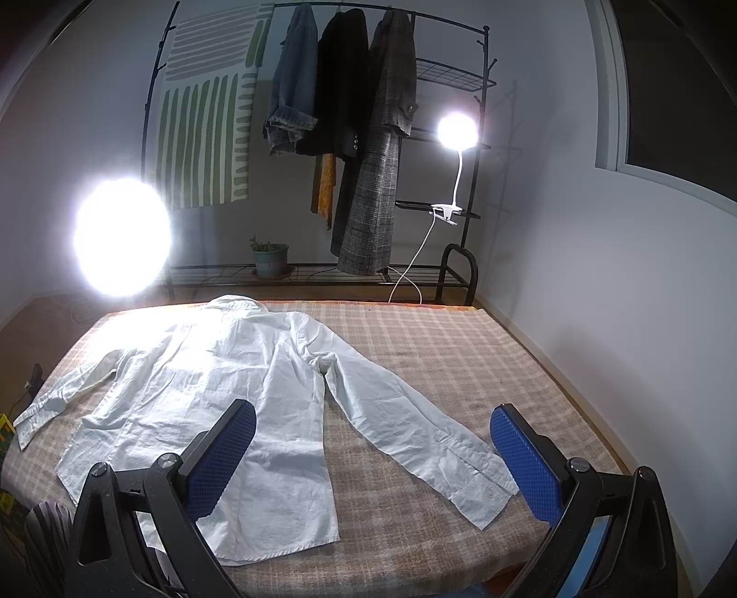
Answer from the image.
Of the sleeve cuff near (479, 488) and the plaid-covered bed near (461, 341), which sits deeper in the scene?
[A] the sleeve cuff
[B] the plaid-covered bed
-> [B]
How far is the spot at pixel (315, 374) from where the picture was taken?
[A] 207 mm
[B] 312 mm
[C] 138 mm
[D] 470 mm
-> [D]
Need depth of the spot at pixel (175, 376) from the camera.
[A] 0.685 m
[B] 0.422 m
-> [B]
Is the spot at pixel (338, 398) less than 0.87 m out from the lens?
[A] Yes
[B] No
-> [A]
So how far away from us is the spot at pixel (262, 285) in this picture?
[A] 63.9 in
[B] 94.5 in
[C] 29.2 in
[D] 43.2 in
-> [D]
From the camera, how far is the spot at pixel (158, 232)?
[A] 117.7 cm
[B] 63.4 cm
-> [B]
